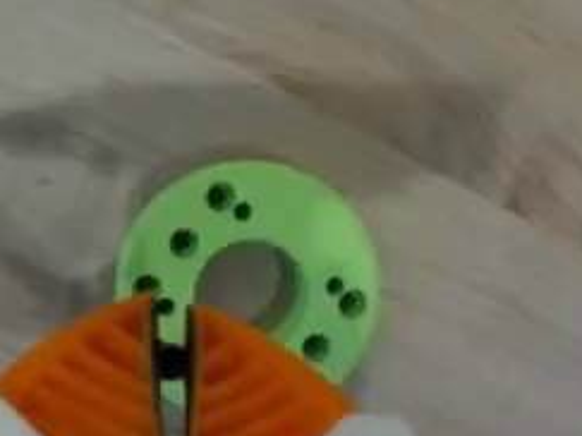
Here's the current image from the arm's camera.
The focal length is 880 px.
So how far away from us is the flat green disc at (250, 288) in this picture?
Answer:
30.4 cm or so.
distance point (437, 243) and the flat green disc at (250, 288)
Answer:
Straight line: 7.0 cm.
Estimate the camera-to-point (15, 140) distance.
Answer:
It's roughly 28.3 cm from the lens.
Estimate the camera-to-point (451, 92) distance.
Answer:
Estimated at 31.9 cm.
